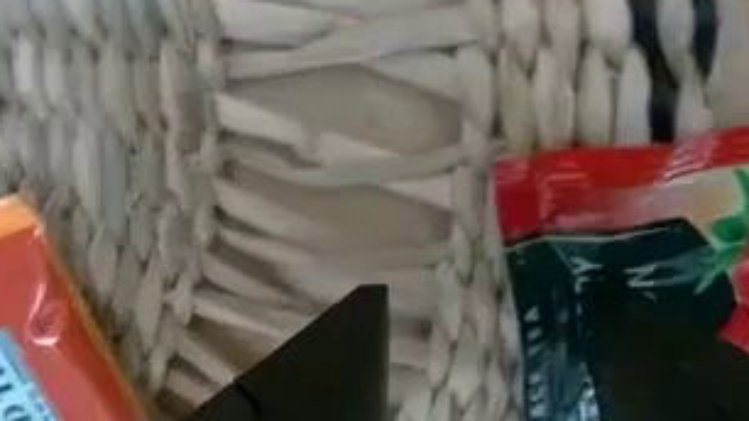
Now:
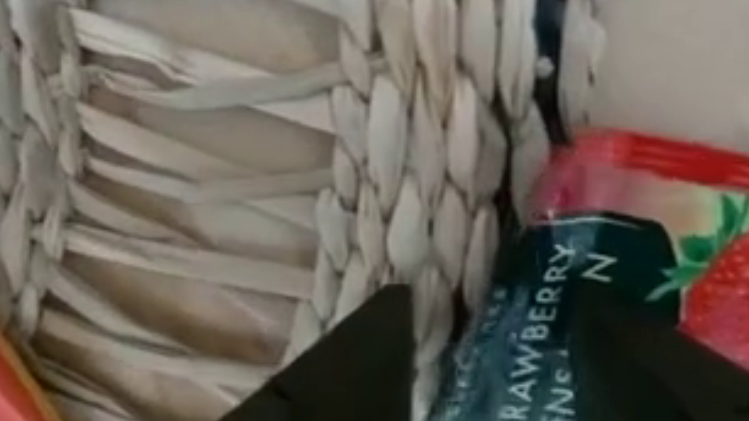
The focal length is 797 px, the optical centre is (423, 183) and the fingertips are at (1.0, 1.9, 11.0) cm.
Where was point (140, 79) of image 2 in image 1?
[273, 158]
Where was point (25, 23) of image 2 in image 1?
[172, 106]
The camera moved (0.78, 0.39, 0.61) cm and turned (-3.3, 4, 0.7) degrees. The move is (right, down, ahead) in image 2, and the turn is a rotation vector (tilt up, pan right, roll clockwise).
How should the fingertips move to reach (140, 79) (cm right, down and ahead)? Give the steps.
Match in image 1: (273, 158)
Lens distortion: small
Corrected for the turn = (273, 158) rotated by (3.3, -4, -0.7) degrees = (213, 113)
Shift in x = 213 − 140 = 73 px
Pixels from centre = 213 − 423 = -210 px
Depth = (focal length × move right − pixels from centre × move ahead) ÷ shift = (797 × 0.78 − (-210) × 0.61) ÷ 73 = (621.66 − (-128.1)) ÷ 73 = 749.76 ÷ 73 = 10.3 cm
Right of the camera = (x − centre x) × depth ÷ focal length = (140 − 423) × 10.3 ÷ 797 = -3.7 cm
Down from the camera = (y − centre y) × depth ÷ focal length = (79 − 183) × 10.3 ÷ 797 = -1.3 cm
From the fingertips = (right, down, depth) − fingertips = (-3.7, -1.3, 10.3) − (1.0, 1.9, 11.0) = (-4.7, -3.2, -0.7) cm
Between the fingers? no
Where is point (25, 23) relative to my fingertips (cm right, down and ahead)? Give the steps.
Match in image 1: (172, 106)
Lens distortion: small
Corrected for the turn = (172, 106) rotated by (3.3, -4, -0.7) degrees = (106, 60)
Shift in x = 106 − 25 = 81 px
Pixels from centre = 106 − 423 = -317 px
Depth = (focal length × move right − pixels from centre × move ahead) ÷ shift = (797 × 0.78 − (-317) × 0.61) ÷ 81 = (621.66 − (-193.37)) ÷ 81 = 815.03 ÷ 81 = 10.1 cm
Right of the camera = (x − centre x) × depth ÷ focal length = (25 − 423) × 10.1 ÷ 797 = -5.0 cm
Down from the camera = (y − centre y) × depth ÷ focal length = (23 − 183) × 10.1 ÷ 797 = -2.0 cm
From the fingertips = (right, down, depth) − fingertips = (-5.0, -2.0, 10.1) − (1.0, 1.9, 11.0) = (-6.0, -3.9, -0.9) cm
Between the fingers? no
